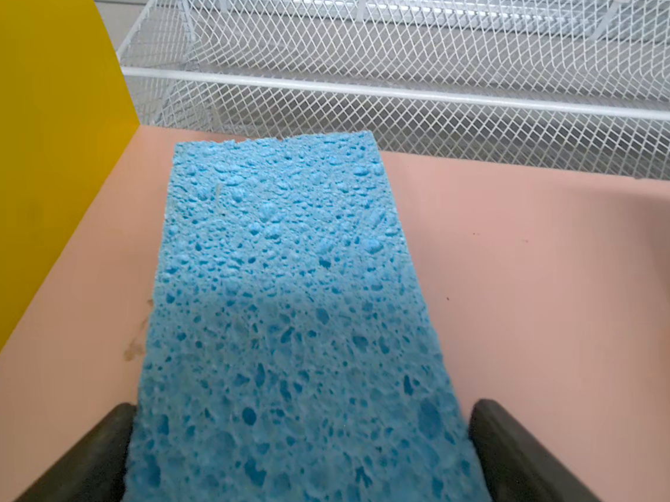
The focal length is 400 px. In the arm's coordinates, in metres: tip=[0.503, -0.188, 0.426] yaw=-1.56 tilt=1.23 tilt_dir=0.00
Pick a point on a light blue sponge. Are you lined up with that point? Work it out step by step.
Light blue sponge: pixel (281, 296)
Spot straight below the gripper: (307, 431)
Error right in the picture ≈ -0.008 m
Error up in the picture ≈ 0.023 m
Picture right, in the arm's axes = (cos(yaw), sin(yaw)) = (cos(-1.56), sin(-1.56)) = (0.011, -1.000)
Picture up, in the arm's axes = (-sin(yaw), cos(yaw)) = (1.000, 0.011)
Move = error right × picture right + error up × picture up = -0.008 × (0.011, -1.000) + 0.023 × (1.000, 0.011) = (0.023, 0.008) m
Target = tip + move = (0.503, -0.188) + (0.023, 0.008) = (0.526, -0.180) m
Length of the move = √(0.023² + 0.008²) = 0.024 m
Lined up (within 0.02 m)? 0.024 ≥ 0.02, so no
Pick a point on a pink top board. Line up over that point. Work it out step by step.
Pink top board: pixel (538, 248)
Spot straight below the gripper: (307, 431)
Error right in the picture ≈ 0.079 m
Error up in the picture ≈ 0.054 m
Picture right, in the arm's axes = (cos(yaw), sin(yaw)) = (cos(-1.56), sin(-1.56)) = (0.011, -1.000)
Picture up, in the arm's axes = (-sin(yaw), cos(yaw)) = (1.000, 0.011)
Move = error right × picture right + error up × picture up = 0.079 × (0.011, -1.000) + 0.054 × (1.000, 0.011) = (0.055, -0.078) m
Target = tip + move = (0.503, -0.188) + (0.055, -0.078) = (0.558, -0.266) m
Length of the move = √(0.055² + (-0.078)²) = 0.095 m
Lined up before the move (within 0.02 m)? 0.095 ≥ 0.02, so no
